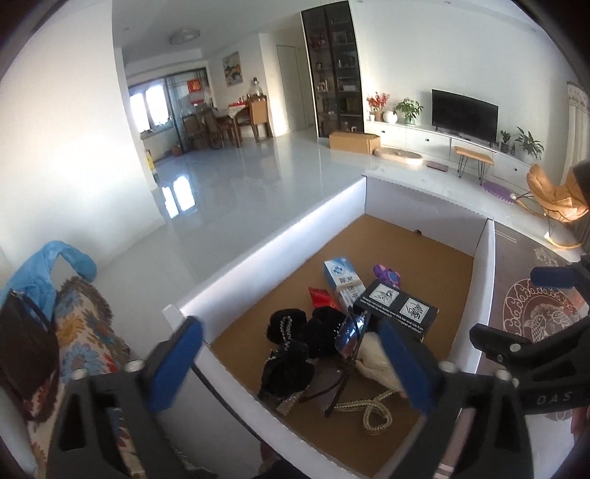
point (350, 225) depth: 47.7 cm
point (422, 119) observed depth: 214.8 cm
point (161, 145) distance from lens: 377.2 cm
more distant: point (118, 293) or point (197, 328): Point (118, 293)
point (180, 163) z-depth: 340.9 cm
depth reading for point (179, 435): 50.6 cm
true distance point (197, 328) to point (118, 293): 151.8 cm
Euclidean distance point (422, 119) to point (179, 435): 351.6 cm
